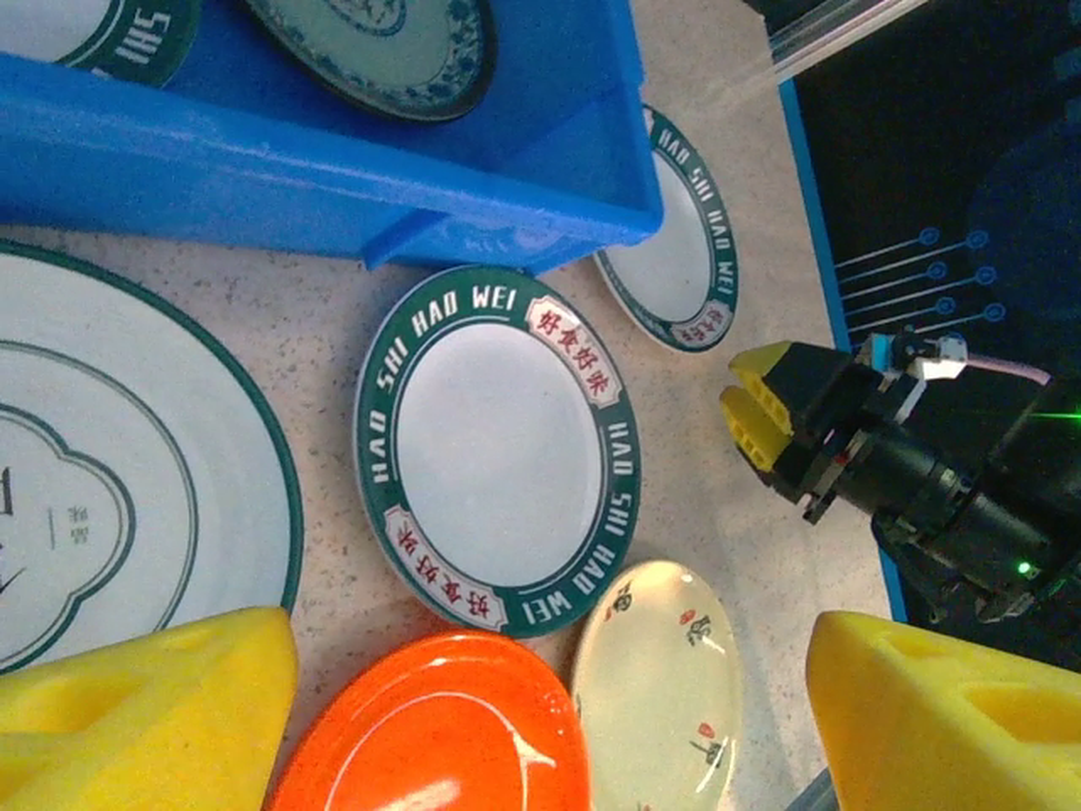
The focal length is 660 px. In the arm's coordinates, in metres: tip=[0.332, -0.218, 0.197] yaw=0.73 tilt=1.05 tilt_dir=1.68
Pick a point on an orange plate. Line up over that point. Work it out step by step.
Orange plate: at (460, 722)
Spot straight below the gripper: (168, 626)
Gap right in the image: about 0.122 m
Gap up in the image: about -0.039 m
Image right, in the arm's axes = (cos(yaw), sin(yaw)) = (cos(0.73), sin(0.73)) = (0.745, 0.667)
Image up, in the arm's axes = (-sin(yaw), cos(yaw)) = (-0.667, 0.745)
Move = gap right * image right + gap up * image up = 0.122 * (0.745, 0.667) + (-0.039) * (-0.667, 0.745) = (0.117, 0.052) m
Goal = tip + move = (0.332, -0.218) + (0.117, 0.052) = (0.449, -0.166) m
Distance to move = sqrt(0.117^2 + 0.052^2) = 0.128 m
Lined up before moving (within 0.02 m)? 0.128 >= 0.02, so no
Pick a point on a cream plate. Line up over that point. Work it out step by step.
Cream plate: at (659, 674)
Spot straight below the gripper: (168, 626)
Gap right in the image: about 0.270 m
Gap up in the image: about -0.028 m
Image right, in the arm's axes = (cos(yaw), sin(yaw)) = (cos(0.73), sin(0.73)) = (0.745, 0.667)
Image up, in the arm's axes = (-sin(yaw), cos(yaw)) = (-0.667, 0.745)
Move = gap right * image right + gap up * image up = 0.270 * (0.745, 0.667) + (-0.028) * (-0.667, 0.745) = (0.220, 0.159) m
Goal = tip + move = (0.332, -0.218) + (0.220, 0.159) = (0.552, -0.059) m
Distance to move = sqrt(0.220^2 + 0.159^2) = 0.271 m
Lined up before moving (within 0.02 m)? 0.271 >= 0.02, so no
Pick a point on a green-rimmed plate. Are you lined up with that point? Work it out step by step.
Green-rimmed plate: at (678, 279)
Spot straight below the gripper: (168, 626)
Gap right in the image: about 0.303 m
Gap up in the image: about 0.241 m
Image right, in the arm's axes = (cos(yaw), sin(yaw)) = (cos(0.73), sin(0.73)) = (0.745, 0.667)
Image up, in the arm's axes = (-sin(yaw), cos(yaw)) = (-0.667, 0.745)
Move = gap right * image right + gap up * image up = 0.303 * (0.745, 0.667) + 0.241 * (-0.667, 0.745) = (0.065, 0.382) m
Goal = tip + move = (0.332, -0.218) + (0.065, 0.382) = (0.397, 0.164) m
Distance to move = sqrt(0.065^2 + 0.382^2) = 0.387 m
Lined up (within 0.02 m)? 0.387 >= 0.02, so no
